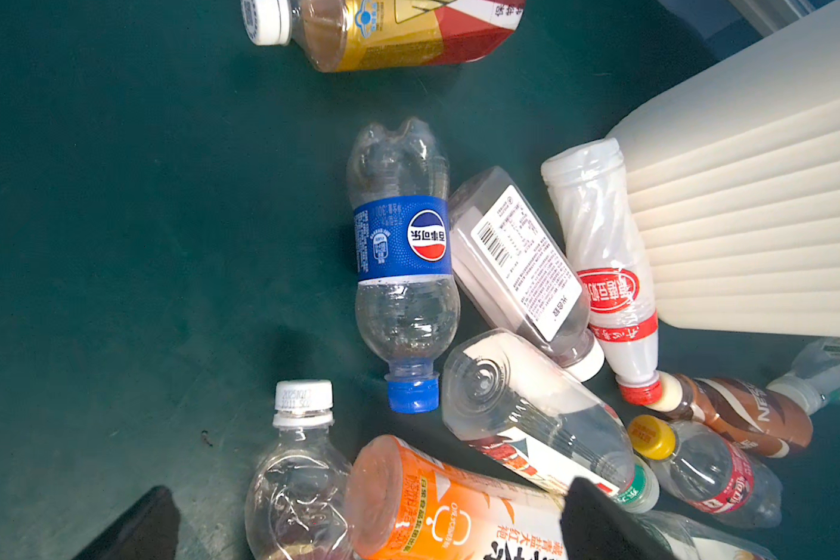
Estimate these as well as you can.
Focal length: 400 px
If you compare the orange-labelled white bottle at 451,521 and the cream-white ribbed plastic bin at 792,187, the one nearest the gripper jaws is the orange-labelled white bottle.
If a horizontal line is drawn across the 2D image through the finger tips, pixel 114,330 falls above it.
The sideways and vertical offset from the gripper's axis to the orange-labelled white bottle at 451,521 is 0.046 m to the right and 0.111 m down.
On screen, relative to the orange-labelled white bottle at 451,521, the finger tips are higher.
